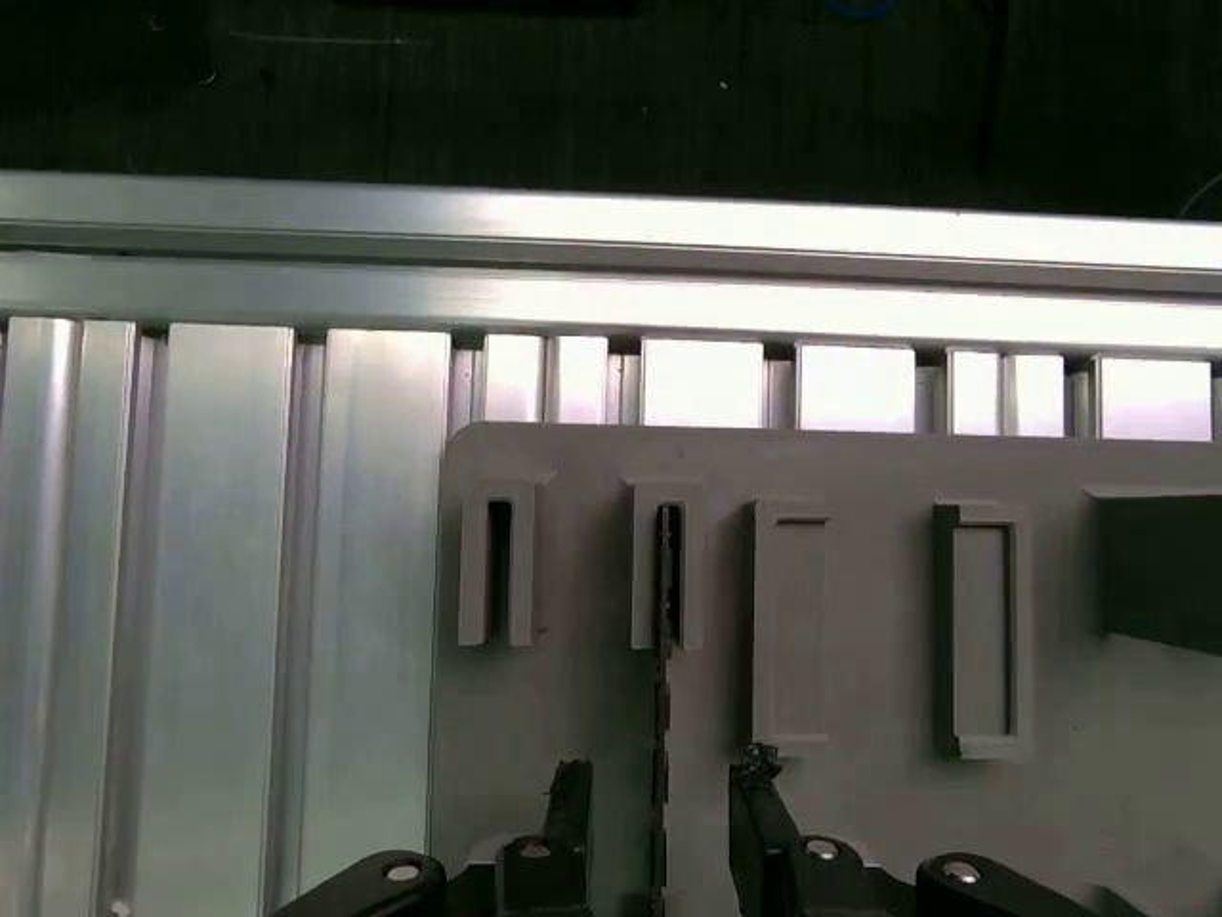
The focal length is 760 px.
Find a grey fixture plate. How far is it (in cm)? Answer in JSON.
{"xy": [1058, 753], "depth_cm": 18.3}
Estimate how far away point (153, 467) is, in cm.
18.6
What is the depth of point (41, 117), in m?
1.004
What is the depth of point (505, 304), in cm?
19.1
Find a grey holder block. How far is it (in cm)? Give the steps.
Position in the image: (982, 554)
Opposite edges: (982, 503), (982, 759)
Span in the image = 759 - 503 = 256 px
True span ≈ 5.8 cm
Depth = focal length × true span / span in the image = 760 × 5.8 / 256 = 17.2 cm
